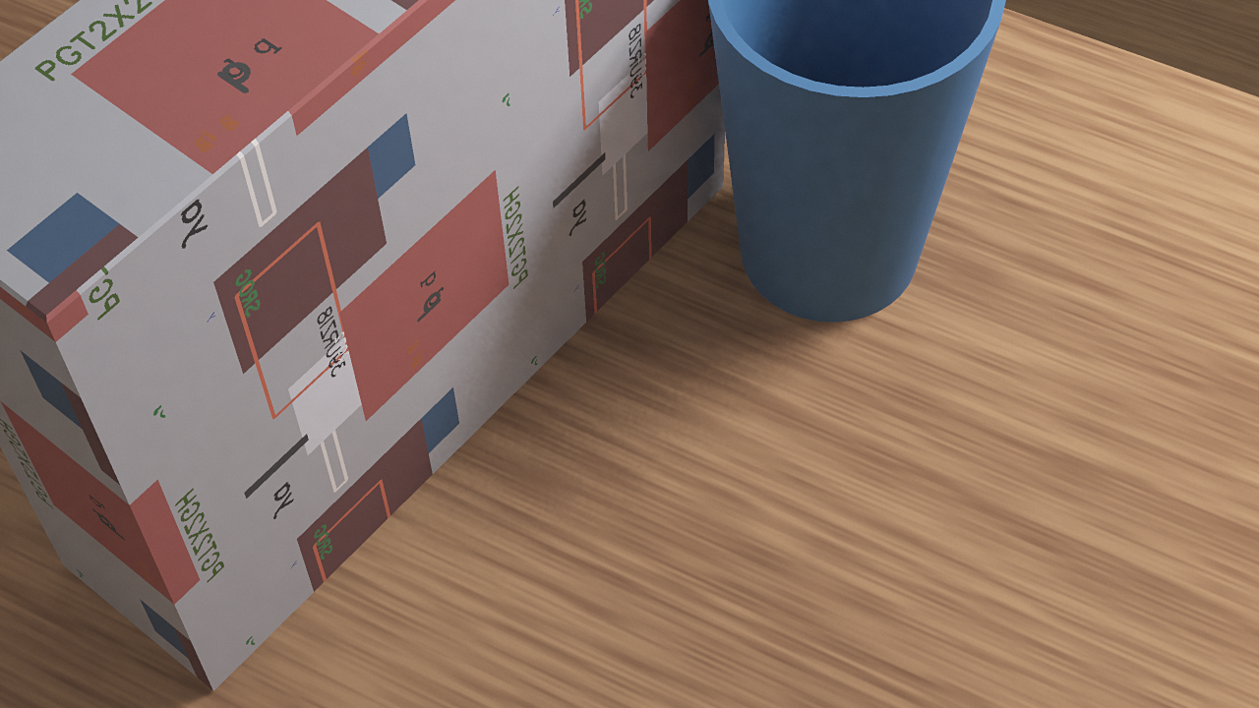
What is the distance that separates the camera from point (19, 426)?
441 millimetres

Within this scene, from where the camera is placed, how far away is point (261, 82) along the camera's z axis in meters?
0.396

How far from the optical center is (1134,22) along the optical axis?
1.600m

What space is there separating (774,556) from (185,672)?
148mm

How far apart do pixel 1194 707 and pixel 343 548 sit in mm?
210

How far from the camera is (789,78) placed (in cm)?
46.5

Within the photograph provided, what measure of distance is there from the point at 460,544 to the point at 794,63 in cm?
15.2

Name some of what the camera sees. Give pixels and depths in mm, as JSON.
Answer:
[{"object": "cup", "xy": [839, 148], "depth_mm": 481}]

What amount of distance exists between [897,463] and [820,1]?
0.120 meters

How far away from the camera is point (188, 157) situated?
0.386m

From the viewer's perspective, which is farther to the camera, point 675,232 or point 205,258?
point 675,232

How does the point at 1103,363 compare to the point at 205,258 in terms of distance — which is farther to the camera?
the point at 1103,363

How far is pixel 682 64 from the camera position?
20.31 inches

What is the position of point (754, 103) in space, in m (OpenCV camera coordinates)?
(0.029, -0.059, 0.481)

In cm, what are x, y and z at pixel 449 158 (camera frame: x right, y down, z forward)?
(-3.9, -4.3, 44.9)

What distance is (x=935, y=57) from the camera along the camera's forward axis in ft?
1.714

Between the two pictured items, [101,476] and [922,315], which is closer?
[101,476]

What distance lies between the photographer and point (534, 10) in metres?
0.443
